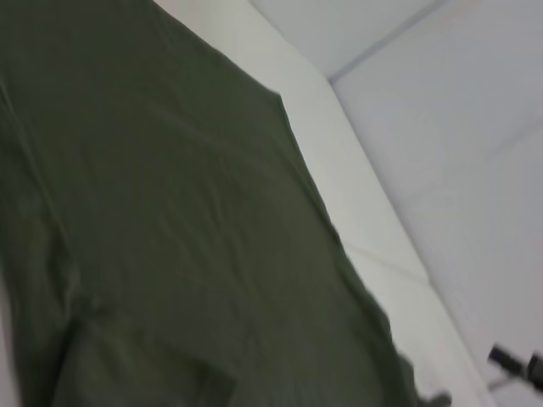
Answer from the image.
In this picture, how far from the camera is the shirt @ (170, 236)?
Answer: About 394mm.
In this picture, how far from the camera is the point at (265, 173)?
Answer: About 607mm.
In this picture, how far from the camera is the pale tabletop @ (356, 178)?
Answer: About 973mm.
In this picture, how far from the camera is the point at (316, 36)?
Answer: About 1141mm.
